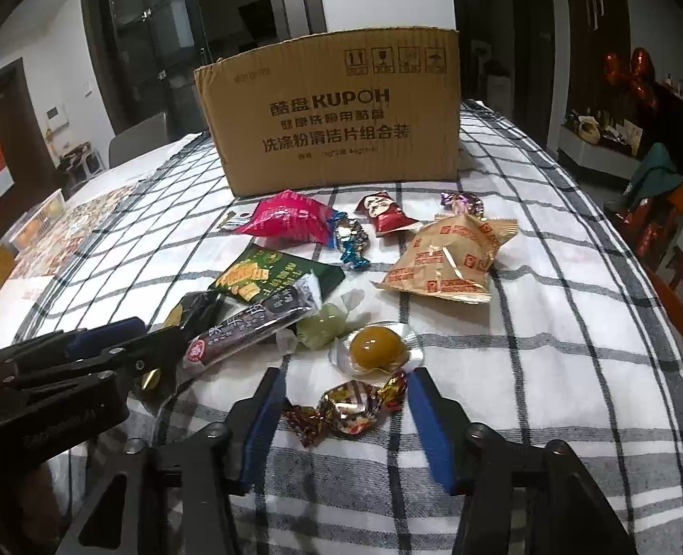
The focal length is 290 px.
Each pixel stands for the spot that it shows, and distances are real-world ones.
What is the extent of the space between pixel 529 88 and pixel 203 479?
3.49 m

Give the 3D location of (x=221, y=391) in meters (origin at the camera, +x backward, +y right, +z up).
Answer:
(-0.141, -0.065, -0.061)

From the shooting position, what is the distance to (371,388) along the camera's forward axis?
12.2 cm

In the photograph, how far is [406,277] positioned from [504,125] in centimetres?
44.2

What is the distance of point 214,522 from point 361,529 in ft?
0.25

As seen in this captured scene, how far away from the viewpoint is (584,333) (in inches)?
5.05

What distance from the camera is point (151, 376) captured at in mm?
129

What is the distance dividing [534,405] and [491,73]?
148.93 inches

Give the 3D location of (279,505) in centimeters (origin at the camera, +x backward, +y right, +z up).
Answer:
(-9.6, -2.8, -9.8)

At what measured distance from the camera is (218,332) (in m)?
0.15

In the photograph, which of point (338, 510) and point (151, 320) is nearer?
point (338, 510)

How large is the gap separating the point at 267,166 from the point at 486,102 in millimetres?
3515

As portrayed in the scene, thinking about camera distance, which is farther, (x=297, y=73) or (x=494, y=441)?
(x=297, y=73)

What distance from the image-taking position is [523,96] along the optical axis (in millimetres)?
2267

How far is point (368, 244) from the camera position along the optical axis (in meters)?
0.21

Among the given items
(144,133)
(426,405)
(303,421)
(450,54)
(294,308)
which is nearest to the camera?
(426,405)

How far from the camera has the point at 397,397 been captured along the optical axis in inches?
4.87

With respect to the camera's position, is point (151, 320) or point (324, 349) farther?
point (151, 320)

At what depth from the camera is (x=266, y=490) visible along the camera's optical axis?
101 millimetres

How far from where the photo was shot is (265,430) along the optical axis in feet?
0.27

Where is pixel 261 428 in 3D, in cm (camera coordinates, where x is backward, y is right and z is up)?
(-8.0, -2.5, -4.7)

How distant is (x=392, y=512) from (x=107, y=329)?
188 millimetres

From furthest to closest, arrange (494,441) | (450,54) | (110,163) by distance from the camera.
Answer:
(110,163) > (450,54) > (494,441)
